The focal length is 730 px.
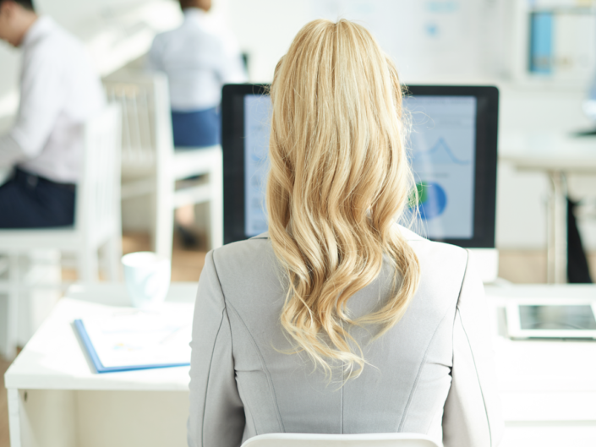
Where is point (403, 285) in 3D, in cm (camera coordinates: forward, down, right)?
(85, 7, 12)

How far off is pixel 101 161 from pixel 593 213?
195 centimetres

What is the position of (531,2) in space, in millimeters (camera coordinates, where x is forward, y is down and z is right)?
(3557, -1096, 1159)

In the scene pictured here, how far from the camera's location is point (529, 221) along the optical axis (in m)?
3.89

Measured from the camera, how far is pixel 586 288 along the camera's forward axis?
1.48 meters

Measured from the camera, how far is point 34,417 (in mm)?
1250

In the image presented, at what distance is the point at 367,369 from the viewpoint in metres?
0.86

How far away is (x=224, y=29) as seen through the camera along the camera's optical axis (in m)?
3.91

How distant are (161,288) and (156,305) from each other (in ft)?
0.11

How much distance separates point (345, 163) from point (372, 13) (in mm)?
3231

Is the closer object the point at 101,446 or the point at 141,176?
the point at 101,446

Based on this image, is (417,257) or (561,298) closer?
(417,257)

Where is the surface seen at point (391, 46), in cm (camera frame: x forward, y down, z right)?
(389, -95, 50)

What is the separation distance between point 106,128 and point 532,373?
5.81 ft

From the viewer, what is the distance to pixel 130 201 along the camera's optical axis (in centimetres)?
413

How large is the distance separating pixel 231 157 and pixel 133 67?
111 inches

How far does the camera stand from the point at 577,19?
3.56 metres

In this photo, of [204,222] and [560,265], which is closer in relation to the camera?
[560,265]

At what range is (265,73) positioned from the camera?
403 cm

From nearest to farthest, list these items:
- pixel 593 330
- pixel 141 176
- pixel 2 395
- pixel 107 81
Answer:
pixel 593 330 < pixel 2 395 < pixel 107 81 < pixel 141 176

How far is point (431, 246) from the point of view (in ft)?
2.98

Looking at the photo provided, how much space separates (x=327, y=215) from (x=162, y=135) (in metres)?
2.46

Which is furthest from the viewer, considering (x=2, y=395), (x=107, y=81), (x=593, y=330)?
(x=107, y=81)
